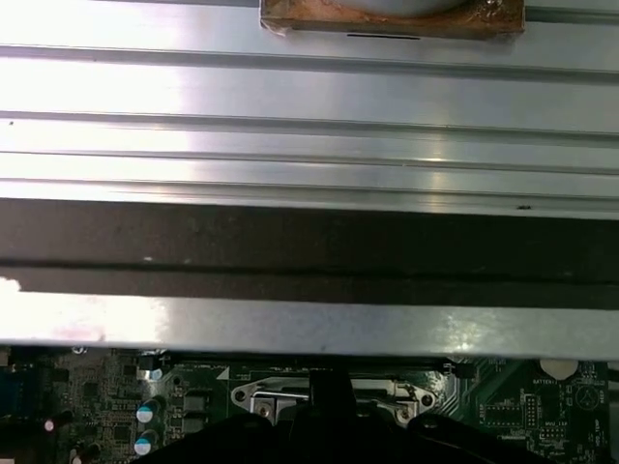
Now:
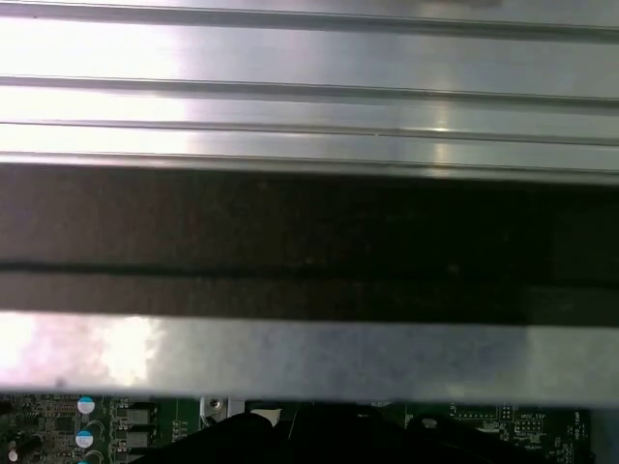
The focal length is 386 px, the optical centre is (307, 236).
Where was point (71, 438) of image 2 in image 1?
[127, 447]
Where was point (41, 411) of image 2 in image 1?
[99, 420]
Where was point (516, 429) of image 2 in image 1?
[541, 436]
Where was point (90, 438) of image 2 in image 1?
[148, 446]
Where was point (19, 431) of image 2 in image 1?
[79, 440]
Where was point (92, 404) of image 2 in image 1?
[150, 413]
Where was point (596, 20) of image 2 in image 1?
[595, 66]
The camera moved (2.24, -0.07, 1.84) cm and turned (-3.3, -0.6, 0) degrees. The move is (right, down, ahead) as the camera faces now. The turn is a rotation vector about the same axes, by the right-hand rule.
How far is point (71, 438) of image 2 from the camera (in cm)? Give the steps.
Match in image 1: (127, 447)
Lens distortion: small
Corrected for the turn = (127, 447) rotated by (3.3, 0.6, 0) degrees = (137, 418)
Shift in x = 137 - 71 = 66 px
Pixels from centre = 137 - 307 = -170 px
Depth = (focal length * move right - pixels from centre * move ahead) / shift = (386 * 2.24 - (-170) * 1.84) / 66 = (864.64 - (-312.8)) / 66 = 1177.44 / 66 = 17.8 cm
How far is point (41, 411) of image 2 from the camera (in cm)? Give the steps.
Match in image 1: (99, 420)
Lens distortion: small
Corrected for the turn = (99, 420) rotated by (3.3, 0.6, 0) degrees = (109, 393)
Shift in x = 109 - 41 = 68 px
Pixels from centre = 109 - 307 = -198 px
Depth = (focal length * move right - pixels from centre * move ahead) / shift = (386 * 2.24 - (-198) * 1.84) / 68 = (864.64 - (-364.32)) / 68 = 1228.96 / 68 = 18.1 cm
